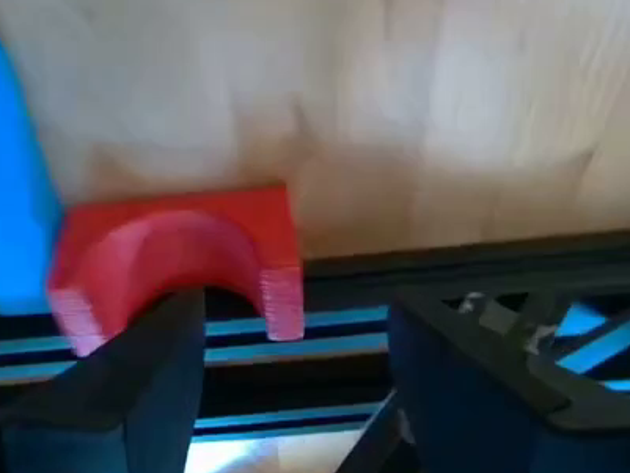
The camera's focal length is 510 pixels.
Operator: From the camera's point of view, is the point at column 38, row 227 or the point at column 179, row 461 farther away?
Robot: The point at column 38, row 227.
Operator: hey which is further back, the point at column 420, row 297 or the point at column 255, row 376
Robot: The point at column 255, row 376.
Operator: Can you tell how far the point at column 611, row 8 is from the camera?
Robot: ~112mm.
Operator: distance from camera to the point at column 236, row 69?
Robot: ~109mm.
Operator: Estimate the distance that separates the point at column 420, row 297 and the point at column 38, row 227.
Robot: ~88mm.
